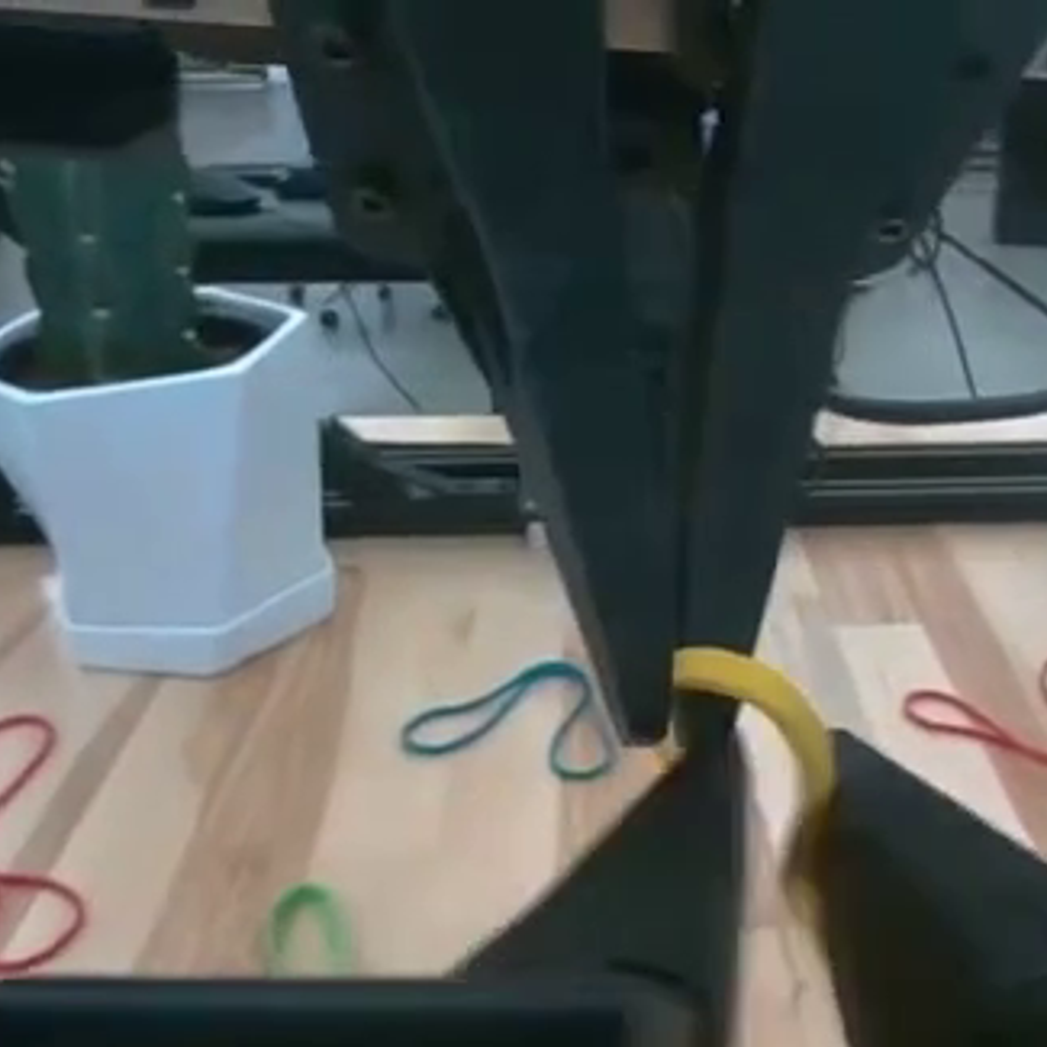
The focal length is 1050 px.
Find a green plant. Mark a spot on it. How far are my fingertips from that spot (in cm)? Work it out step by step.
Where the fingertips would meet: at (778, 763), depth ≈ 10.9 cm
Green plant: at (98, 204), depth ≈ 39.3 cm
Forward = object depth − fingertip depth = 39.3 − 10.9 = 28.4 cm
Right of the fingertips ≈ -22.9 cm
Down from the fingertips ≈ -16.2 cm
Straight-line distance = √(forward² + right² + down²) = √(28.4² + (-22.9)² + (-16.2)²) = 39.9 cm
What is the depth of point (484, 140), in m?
0.090
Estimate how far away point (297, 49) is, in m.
0.100
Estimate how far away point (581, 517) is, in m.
0.092
